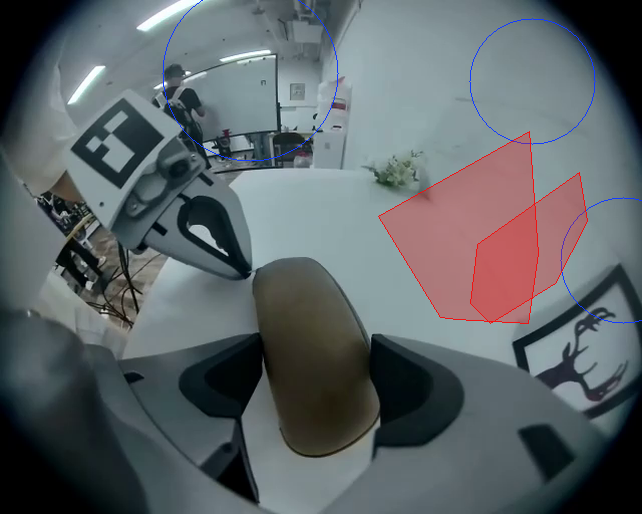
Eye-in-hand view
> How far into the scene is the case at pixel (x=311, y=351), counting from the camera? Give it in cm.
About 7.5 cm
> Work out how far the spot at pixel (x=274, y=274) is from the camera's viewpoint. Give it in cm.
About 11.2 cm
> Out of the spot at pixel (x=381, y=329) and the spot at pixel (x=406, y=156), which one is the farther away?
The spot at pixel (x=406, y=156)
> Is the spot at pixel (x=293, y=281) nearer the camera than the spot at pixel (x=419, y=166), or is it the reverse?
The spot at pixel (x=293, y=281)
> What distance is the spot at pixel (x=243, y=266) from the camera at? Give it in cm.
About 14.4 cm
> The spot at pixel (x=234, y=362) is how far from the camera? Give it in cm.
About 5.4 cm
